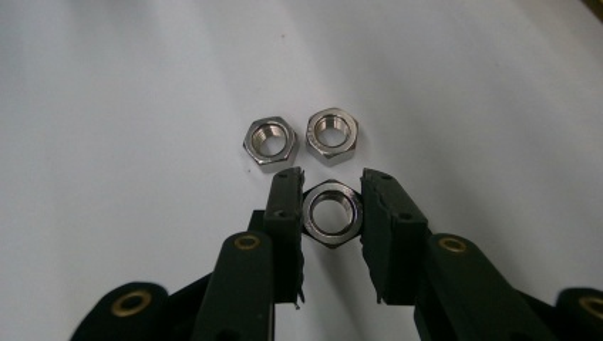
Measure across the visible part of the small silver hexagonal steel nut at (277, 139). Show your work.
True size ≈ 2.0 cm
Edges: (253, 159), (292, 128)
Size in pixels = sqrt((292 - 253)^2 + (159 - 128)^2) = 50 px
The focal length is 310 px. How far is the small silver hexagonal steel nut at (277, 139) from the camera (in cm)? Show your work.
Depth = focal length * true size / size in pixels = 310 * 2.0 / 50 = 12.4 cm
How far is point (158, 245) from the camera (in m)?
0.128
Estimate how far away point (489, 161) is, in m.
0.131
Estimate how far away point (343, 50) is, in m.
0.152
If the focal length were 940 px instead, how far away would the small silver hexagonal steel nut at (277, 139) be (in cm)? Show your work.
Depth = focal length * true size / size in pixels = 940 * 2.0 / 50 = 37.6 cm
